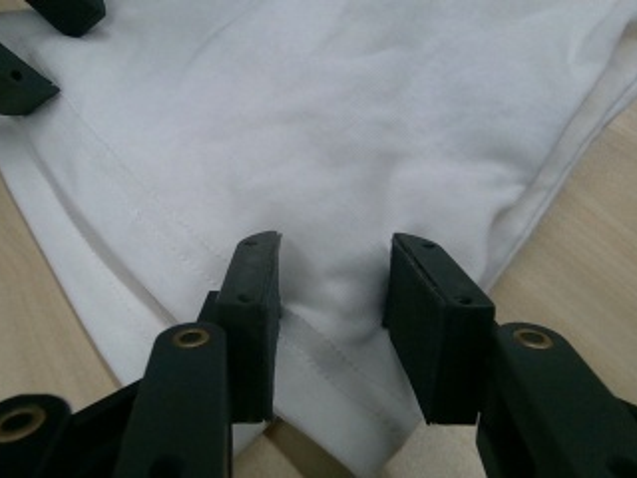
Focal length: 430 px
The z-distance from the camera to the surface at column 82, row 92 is 13.2cm.
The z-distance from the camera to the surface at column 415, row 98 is 14.0cm.
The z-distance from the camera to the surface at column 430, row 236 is 11.2cm.
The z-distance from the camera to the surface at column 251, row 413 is 7.2cm.
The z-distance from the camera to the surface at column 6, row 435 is 5.1cm.
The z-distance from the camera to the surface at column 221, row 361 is 6.2cm.
